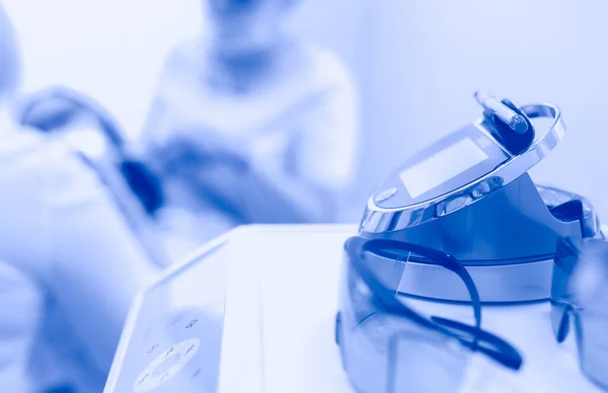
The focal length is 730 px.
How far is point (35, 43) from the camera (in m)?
0.735
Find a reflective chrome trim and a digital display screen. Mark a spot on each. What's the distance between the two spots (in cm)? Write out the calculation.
Reflective chrome trim: at (473, 188), depth ~ 52.5 cm
Digital display screen: at (442, 166), depth ~ 57.9 cm
Gap in the image plane ~ 2.2 cm
Depth gap = 57.9 - 52.5 = 5.4 cm
Straight-line distance = sqrt(gap in the image plane**2 + depth gap**2) = sqrt(2.2**2 + 5.4**2) = 5.8 cm
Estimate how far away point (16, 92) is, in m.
0.734
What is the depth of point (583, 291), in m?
0.511
